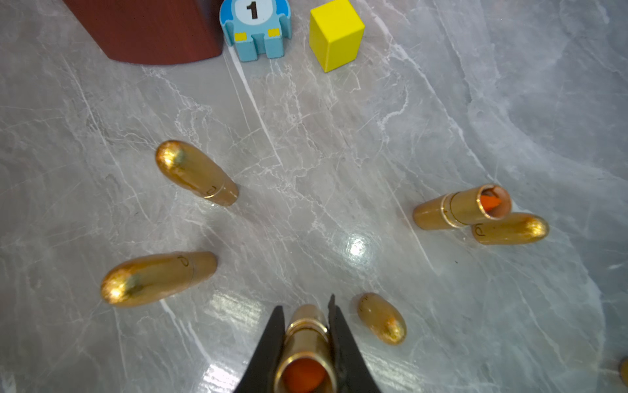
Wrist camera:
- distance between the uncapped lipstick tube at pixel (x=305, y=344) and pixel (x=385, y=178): 12.5 cm
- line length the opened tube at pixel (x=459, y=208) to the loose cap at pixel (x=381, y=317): 6.6 cm
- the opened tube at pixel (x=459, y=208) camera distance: 11.4 cm
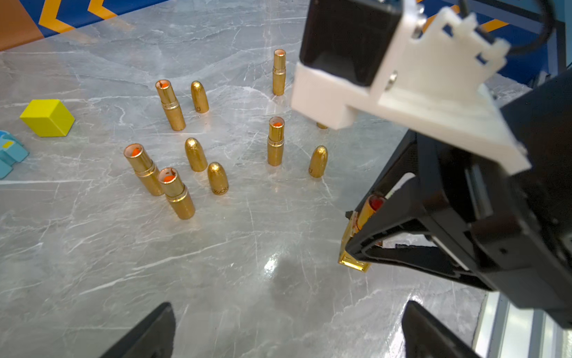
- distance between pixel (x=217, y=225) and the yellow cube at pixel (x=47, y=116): 22.7 cm
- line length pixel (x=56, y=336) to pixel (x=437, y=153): 28.7 cm
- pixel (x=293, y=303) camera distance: 20.6 cm
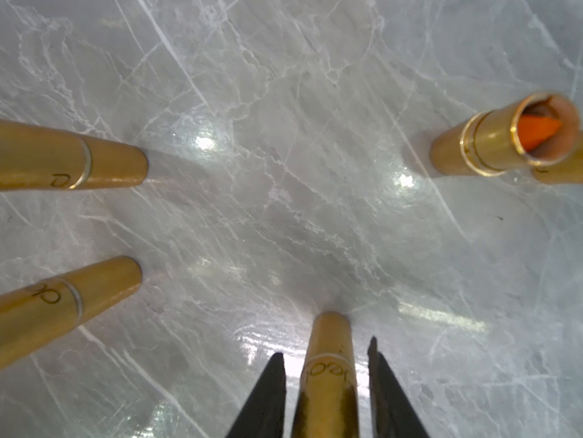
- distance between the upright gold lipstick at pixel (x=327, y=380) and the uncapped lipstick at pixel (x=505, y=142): 7.8 cm
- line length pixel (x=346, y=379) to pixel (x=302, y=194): 7.1 cm
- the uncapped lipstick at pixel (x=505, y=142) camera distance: 6.7 cm
